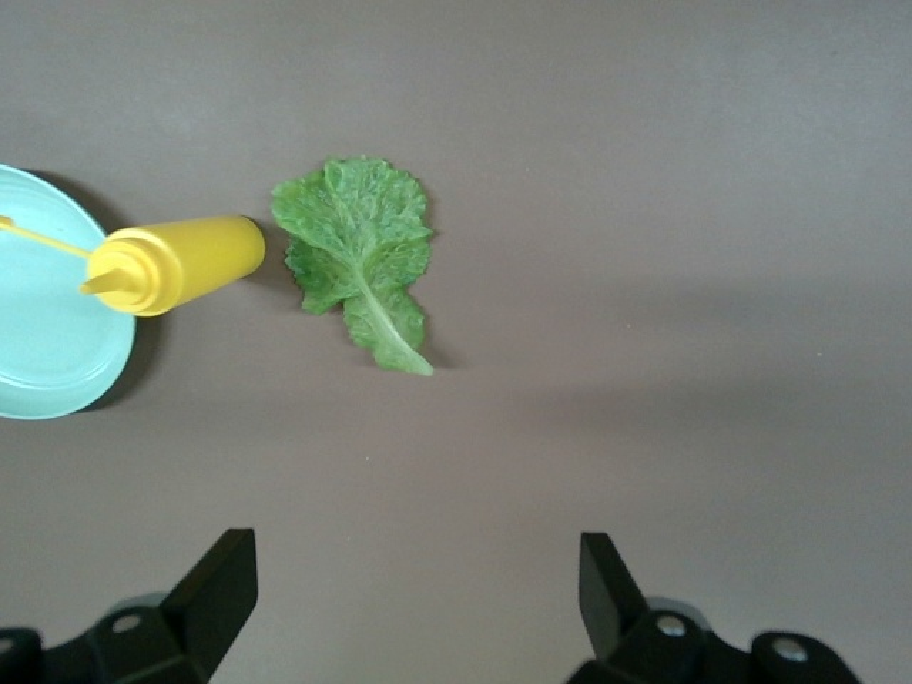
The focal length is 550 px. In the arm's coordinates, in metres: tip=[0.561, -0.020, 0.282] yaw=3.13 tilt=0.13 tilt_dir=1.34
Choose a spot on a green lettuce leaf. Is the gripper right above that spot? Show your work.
Green lettuce leaf: at (352, 217)
Spot straight below the gripper: (452, 330)
Gap right in the picture ≈ -0.071 m
Gap up in the picture ≈ 0.090 m
Picture right, in the arm's axes = (cos(yaw), sin(yaw)) = (cos(3.13), sin(3.13)) = (-1.000, 0.012)
Picture up, in the arm's axes = (-sin(yaw), cos(yaw)) = (-0.012, -1.000)
Move = gap right × picture right + gap up × picture up = -0.071 × (-1.000, 0.012) + 0.090 × (-0.012, -1.000) = (0.070, -0.091) m
Goal = tip + move = (0.561, -0.020) + (0.070, -0.091) = (0.631, -0.111) m
Distance to move = √(0.070² + (-0.091)²) = 0.115 m
Lined up (within 0.02 m)? 0.115 ≥ 0.02, so no
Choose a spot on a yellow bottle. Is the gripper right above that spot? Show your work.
Yellow bottle: at (147, 270)
Spot straight below the gripper: (452, 330)
Gap right in the picture ≈ -0.152 m
Gap up in the picture ≈ 0.068 m
Picture right, in the arm's axes = (cos(yaw), sin(yaw)) = (cos(3.13), sin(3.13)) = (-1.000, 0.012)
Picture up, in the arm's axes = (-sin(yaw), cos(yaw)) = (-0.012, -1.000)
Move = gap right × picture right + gap up × picture up = -0.152 × (-1.000, 0.012) + 0.068 × (-0.012, -1.000) = (0.151, -0.070) m
Goal = tip + move = (0.561, -0.020) + (0.151, -0.070) = (0.712, -0.090) m
Distance to move = √(0.151² + (-0.070)²) = 0.166 m
Lined up (within 0.02 m)? 0.166 ≥ 0.02, so no
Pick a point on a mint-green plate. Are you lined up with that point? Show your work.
Mint-green plate: at (64, 342)
Spot straight below the gripper: (452, 330)
Gap right in the picture ≈ -0.315 m
Gap up in the picture ≈ -0.005 m
Picture right, in the arm's axes = (cos(yaw), sin(yaw)) = (cos(3.13), sin(3.13)) = (-1.000, 0.012)
Picture up, in the arm's axes = (-sin(yaw), cos(yaw)) = (-0.012, -1.000)
Move = gap right × picture right + gap up × picture up = -0.315 × (-1.000, 0.012) + (-0.005) × (-0.012, -1.000) = (0.315, 0.001) m
Goal = tip + move = (0.561, -0.020) + (0.315, 0.001) = (0.876, -0.019) m
Distance to move = √(0.315² + 0.001²) = 0.315 m
Lined up (within 0.02 m)? 0.315 ≥ 0.02, so no
